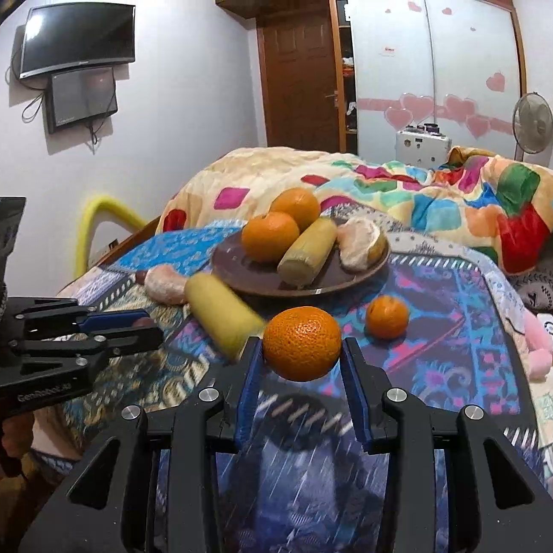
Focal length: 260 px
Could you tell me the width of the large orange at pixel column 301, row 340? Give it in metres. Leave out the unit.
0.034

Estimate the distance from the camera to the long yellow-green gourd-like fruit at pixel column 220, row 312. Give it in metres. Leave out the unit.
0.182

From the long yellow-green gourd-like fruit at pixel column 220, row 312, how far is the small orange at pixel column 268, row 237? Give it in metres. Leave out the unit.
0.106

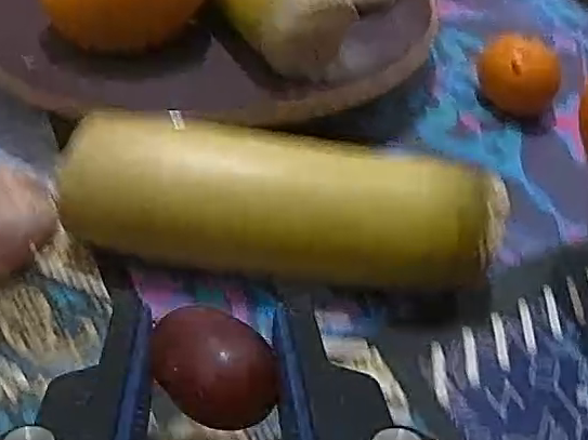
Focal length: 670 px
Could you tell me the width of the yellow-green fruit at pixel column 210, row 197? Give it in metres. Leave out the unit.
0.036

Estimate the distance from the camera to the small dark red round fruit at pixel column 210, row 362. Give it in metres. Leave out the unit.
0.109

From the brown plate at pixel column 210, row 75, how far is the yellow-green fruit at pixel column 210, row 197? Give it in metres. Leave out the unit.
0.084

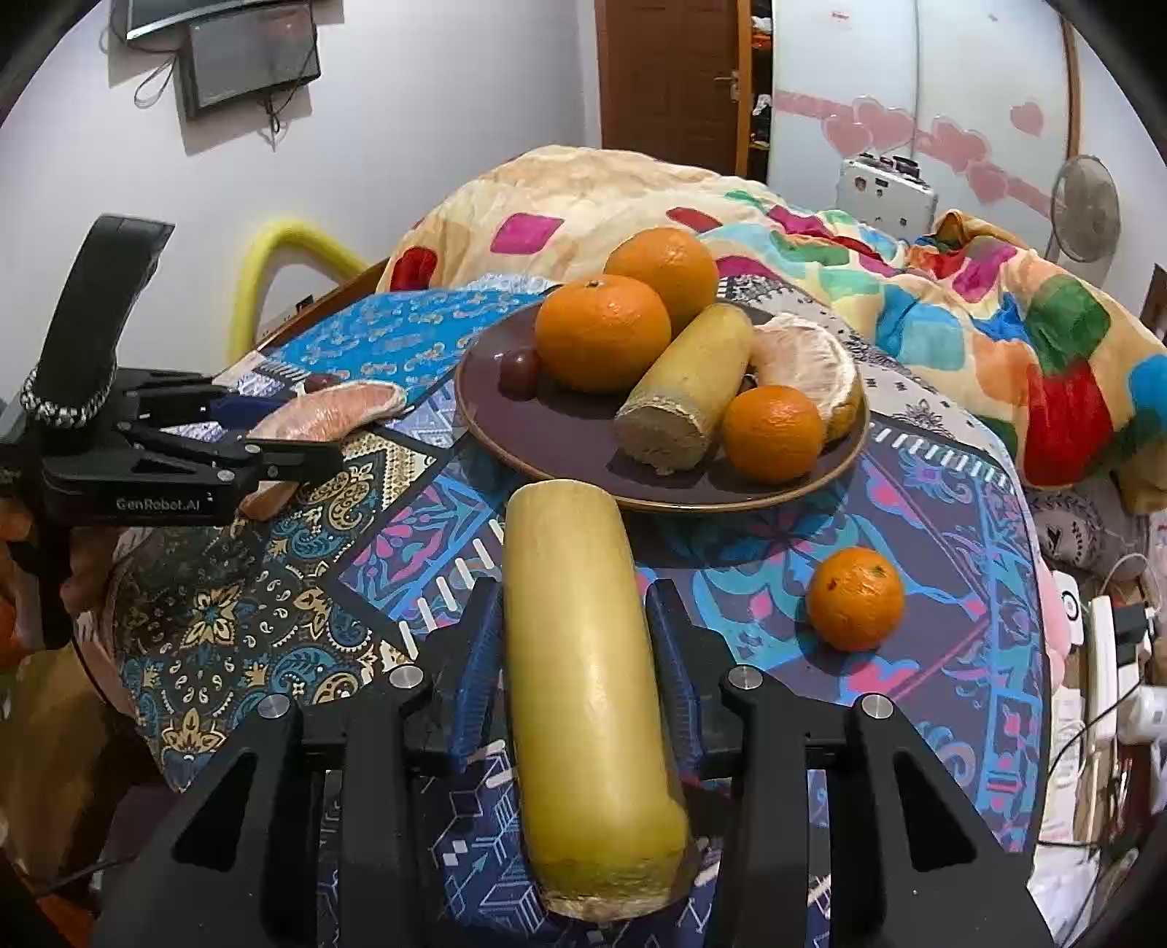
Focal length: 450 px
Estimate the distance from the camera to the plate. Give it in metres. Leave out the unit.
0.189

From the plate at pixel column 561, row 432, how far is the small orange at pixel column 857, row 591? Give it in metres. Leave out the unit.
0.129

